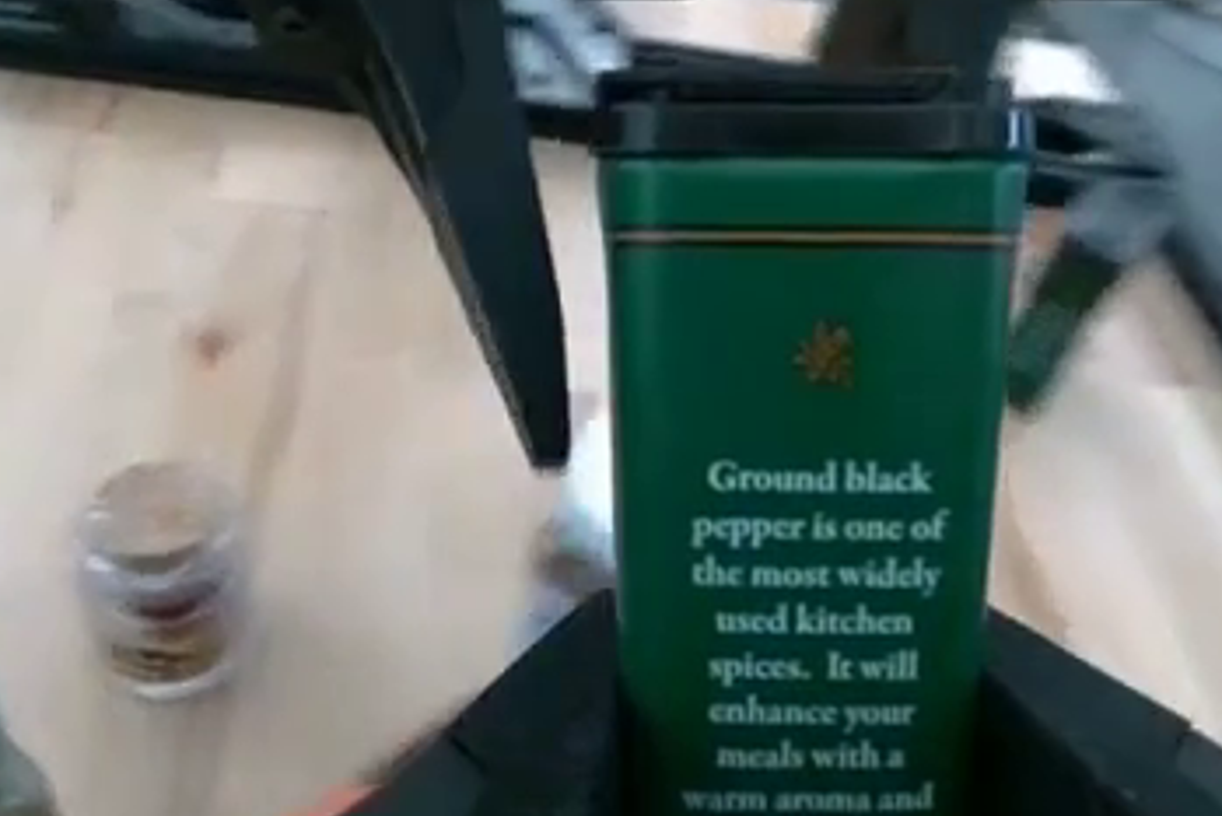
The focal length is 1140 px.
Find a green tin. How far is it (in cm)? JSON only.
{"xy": [807, 204], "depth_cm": 7.5}
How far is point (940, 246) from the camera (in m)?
0.075
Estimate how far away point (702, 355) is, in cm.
7.7
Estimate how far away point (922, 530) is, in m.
0.080
